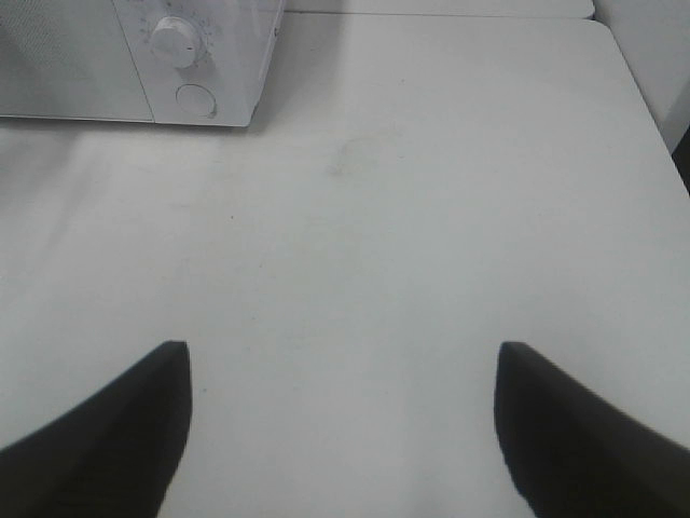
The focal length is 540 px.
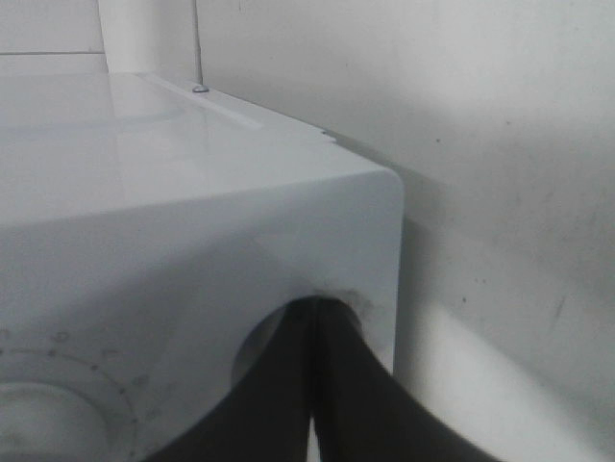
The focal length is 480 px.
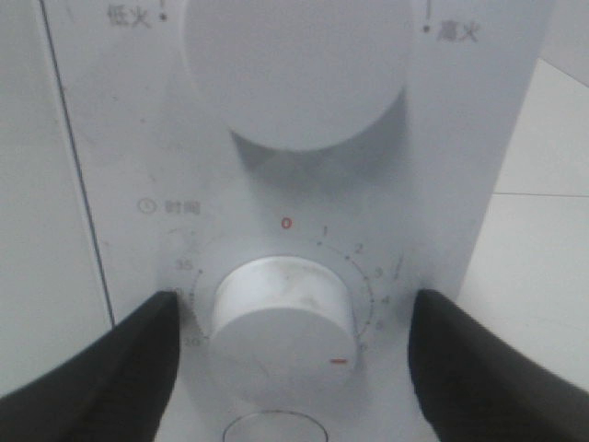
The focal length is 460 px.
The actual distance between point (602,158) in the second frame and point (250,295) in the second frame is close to 7.5 centimeters.
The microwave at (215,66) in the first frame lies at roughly 46.4 centimeters from the camera.
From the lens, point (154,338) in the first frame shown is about 37.9 centimeters away.
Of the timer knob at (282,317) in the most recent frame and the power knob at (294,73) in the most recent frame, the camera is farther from the timer knob.
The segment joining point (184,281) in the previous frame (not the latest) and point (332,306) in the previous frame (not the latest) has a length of 3.6 centimeters.
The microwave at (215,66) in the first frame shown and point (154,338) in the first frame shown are 23.4 centimeters apart.
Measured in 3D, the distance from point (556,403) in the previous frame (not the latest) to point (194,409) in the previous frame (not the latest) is 8.1 centimeters.
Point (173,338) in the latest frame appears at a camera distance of 11.2 centimeters.
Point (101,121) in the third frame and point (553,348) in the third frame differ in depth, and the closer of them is point (101,121) in the third frame.
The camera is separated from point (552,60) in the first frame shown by 58.5 centimeters.
